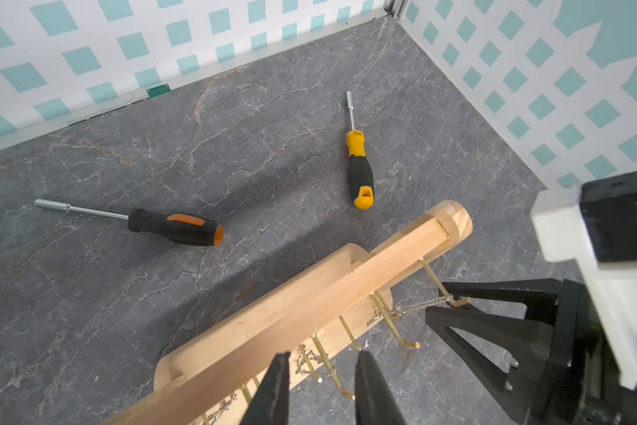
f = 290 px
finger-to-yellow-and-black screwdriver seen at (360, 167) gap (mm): 310
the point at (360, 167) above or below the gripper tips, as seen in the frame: above
